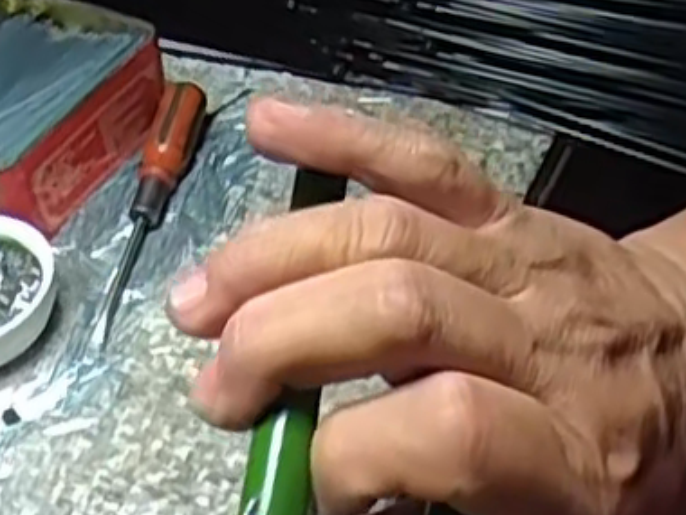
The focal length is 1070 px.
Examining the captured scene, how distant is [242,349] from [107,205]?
311 mm

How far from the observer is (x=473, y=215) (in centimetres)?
22.3

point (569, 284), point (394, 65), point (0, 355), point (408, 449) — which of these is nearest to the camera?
point (408, 449)

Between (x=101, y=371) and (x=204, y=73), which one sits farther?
(x=204, y=73)

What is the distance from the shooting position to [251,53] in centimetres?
55.8

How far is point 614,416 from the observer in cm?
20.8

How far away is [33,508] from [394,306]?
240 millimetres

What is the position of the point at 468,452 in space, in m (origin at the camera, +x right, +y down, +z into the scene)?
(0.021, 0.032, 0.185)

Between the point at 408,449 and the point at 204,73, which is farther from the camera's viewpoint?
the point at 204,73

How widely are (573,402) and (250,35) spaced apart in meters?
0.393

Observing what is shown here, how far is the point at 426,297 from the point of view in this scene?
188 millimetres

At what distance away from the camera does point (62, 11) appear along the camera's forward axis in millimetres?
537

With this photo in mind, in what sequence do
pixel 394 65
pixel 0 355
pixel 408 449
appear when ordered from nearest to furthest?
pixel 408 449 < pixel 0 355 < pixel 394 65

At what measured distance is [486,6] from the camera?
545 mm

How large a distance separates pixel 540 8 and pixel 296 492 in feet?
1.307

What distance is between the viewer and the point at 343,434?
0.627 ft

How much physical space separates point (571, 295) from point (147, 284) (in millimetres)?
265

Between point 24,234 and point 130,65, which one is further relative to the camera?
point 130,65

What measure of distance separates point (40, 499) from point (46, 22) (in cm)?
26.5

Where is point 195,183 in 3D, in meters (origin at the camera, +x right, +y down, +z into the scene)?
(-0.069, -0.035, 0.495)

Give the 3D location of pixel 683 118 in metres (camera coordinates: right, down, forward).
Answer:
(0.156, -0.065, 0.497)

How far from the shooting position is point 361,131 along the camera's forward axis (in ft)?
0.693

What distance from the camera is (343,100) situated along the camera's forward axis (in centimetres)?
54.0
